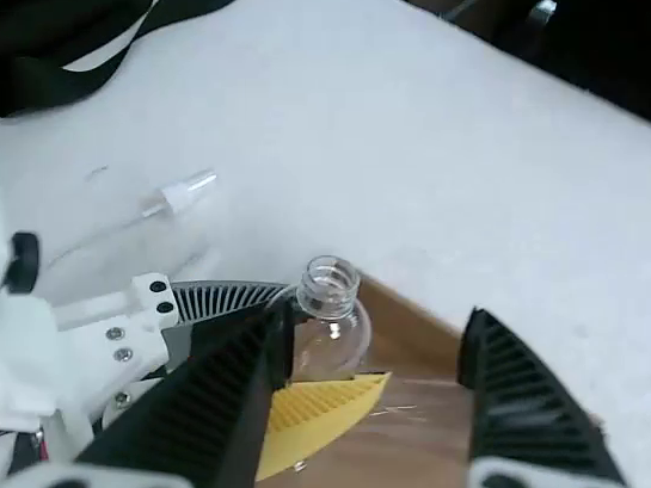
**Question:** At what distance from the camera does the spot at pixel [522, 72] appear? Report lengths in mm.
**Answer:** 470 mm.

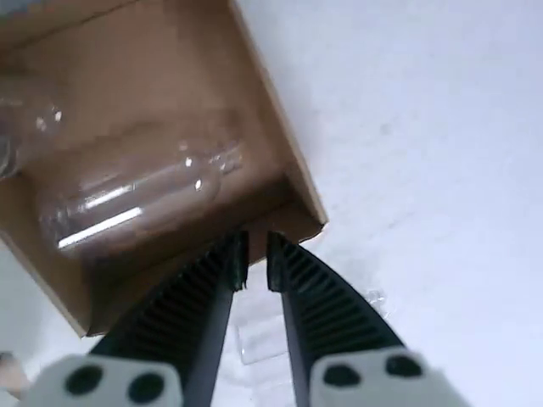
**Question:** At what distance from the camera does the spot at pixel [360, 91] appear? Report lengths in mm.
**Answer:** 259 mm.

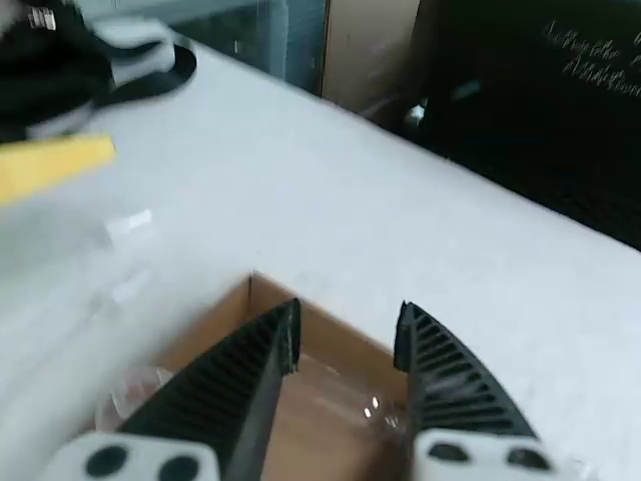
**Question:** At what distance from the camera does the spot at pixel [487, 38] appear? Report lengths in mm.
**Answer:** 583 mm.

